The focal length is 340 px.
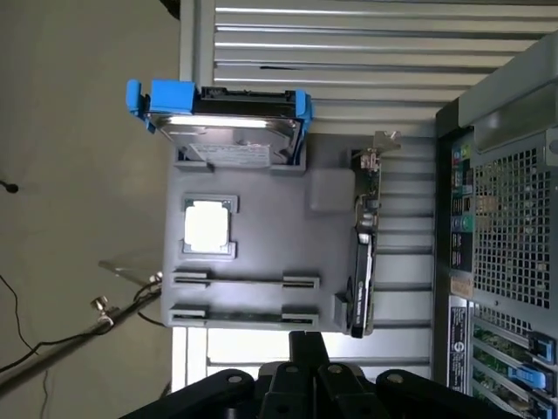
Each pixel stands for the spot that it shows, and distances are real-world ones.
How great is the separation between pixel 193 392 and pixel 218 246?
255 mm

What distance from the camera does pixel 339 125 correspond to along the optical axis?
14.74 inches

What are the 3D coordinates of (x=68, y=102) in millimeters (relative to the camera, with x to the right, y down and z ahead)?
(-766, -405, 1240)

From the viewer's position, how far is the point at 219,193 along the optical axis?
1.180 feet

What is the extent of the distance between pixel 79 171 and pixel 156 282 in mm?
663

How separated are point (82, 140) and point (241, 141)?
1.209 metres

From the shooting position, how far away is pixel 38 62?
1247 mm

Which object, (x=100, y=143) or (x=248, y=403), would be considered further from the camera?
(x=100, y=143)

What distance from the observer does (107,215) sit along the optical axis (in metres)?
1.214

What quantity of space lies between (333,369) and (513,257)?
220 mm

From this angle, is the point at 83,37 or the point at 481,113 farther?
the point at 83,37

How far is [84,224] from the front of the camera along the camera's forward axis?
1211 millimetres

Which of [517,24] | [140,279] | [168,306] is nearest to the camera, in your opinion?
[168,306]

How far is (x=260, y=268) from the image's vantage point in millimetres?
357

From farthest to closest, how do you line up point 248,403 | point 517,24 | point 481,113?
point 517,24 → point 481,113 → point 248,403

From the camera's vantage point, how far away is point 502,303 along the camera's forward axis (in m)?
0.269

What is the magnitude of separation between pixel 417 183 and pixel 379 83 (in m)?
0.118

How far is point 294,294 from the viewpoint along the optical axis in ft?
1.165

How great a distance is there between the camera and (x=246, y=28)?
380 millimetres

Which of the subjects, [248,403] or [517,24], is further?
[517,24]

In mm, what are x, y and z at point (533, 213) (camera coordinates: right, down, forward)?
(181, 0, 242)

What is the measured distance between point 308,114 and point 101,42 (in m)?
1.367

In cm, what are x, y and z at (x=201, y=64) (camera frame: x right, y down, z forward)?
(-8.4, -16.4, 37.5)
